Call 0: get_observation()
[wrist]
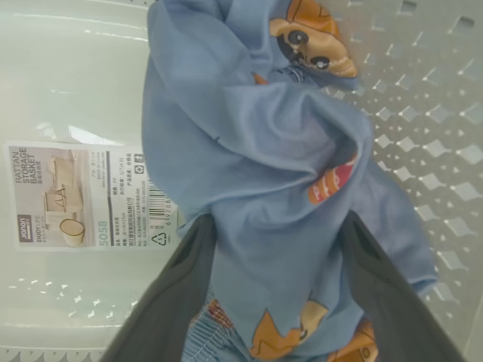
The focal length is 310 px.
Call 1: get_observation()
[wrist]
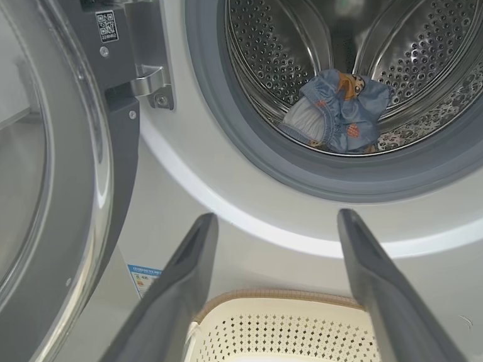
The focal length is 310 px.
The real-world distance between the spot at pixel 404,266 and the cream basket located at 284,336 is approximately 21.5 cm.
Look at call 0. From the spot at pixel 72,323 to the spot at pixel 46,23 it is 16.1 cm.
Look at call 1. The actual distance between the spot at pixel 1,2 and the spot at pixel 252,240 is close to 31.4 cm.
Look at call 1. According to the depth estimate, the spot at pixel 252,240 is 39.0 cm from the camera.
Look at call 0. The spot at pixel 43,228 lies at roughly 17.3 cm from the camera.
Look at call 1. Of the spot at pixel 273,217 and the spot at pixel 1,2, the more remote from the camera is the spot at pixel 273,217.
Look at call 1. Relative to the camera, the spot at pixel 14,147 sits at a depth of 19.3 cm.
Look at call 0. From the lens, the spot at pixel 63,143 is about 16.2 cm away.
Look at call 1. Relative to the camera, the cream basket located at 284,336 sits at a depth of 46.1 cm.
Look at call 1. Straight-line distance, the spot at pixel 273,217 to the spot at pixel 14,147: 25.6 cm.
